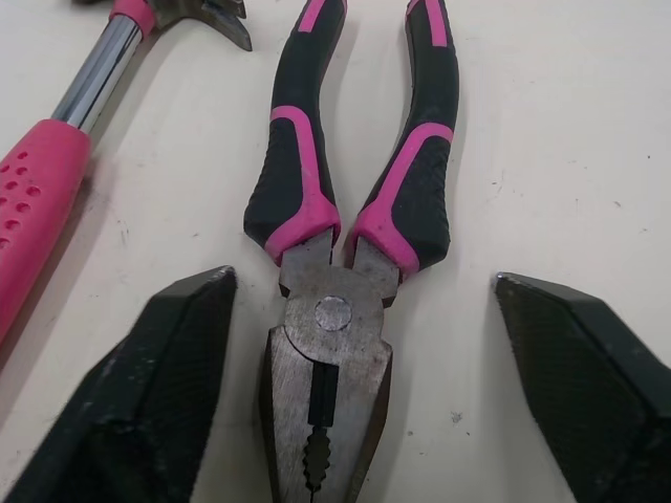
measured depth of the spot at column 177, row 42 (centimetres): 13.6
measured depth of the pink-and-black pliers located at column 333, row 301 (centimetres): 8.3
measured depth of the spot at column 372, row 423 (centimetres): 7.5
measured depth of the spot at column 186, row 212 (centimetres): 11.0
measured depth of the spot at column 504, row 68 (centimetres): 13.2
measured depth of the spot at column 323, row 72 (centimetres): 11.6
